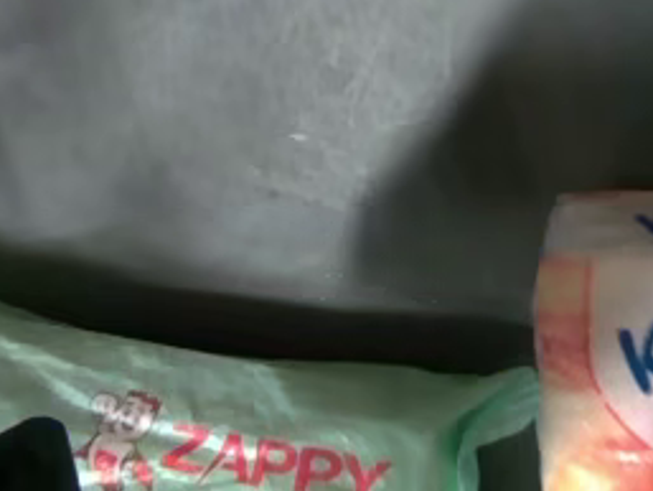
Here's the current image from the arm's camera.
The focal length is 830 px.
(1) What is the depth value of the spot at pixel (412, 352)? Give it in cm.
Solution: About 13.5 cm.
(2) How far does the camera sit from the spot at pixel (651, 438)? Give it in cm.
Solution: 9.5 cm from the camera.
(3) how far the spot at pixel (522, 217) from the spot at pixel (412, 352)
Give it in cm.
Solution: Around 3.0 cm.
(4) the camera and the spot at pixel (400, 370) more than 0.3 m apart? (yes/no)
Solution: No.
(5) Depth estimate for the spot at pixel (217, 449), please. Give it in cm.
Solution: It's roughly 12.6 cm from the lens.
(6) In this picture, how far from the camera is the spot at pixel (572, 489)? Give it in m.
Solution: Somewhere near 0.103 m.
